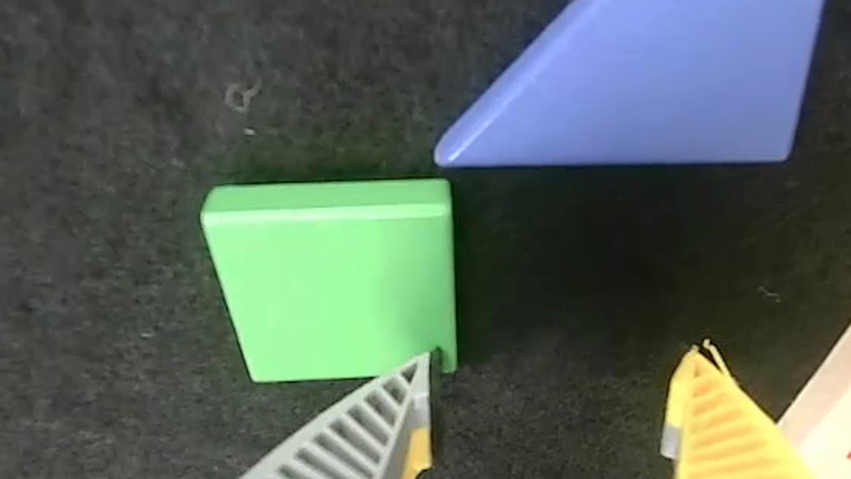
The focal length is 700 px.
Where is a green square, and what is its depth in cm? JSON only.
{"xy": [329, 279], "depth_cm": 10.8}
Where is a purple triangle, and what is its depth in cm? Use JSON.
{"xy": [678, 53], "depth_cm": 8.8}
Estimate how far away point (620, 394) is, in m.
0.13
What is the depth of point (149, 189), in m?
0.11
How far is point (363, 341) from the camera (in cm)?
11.6
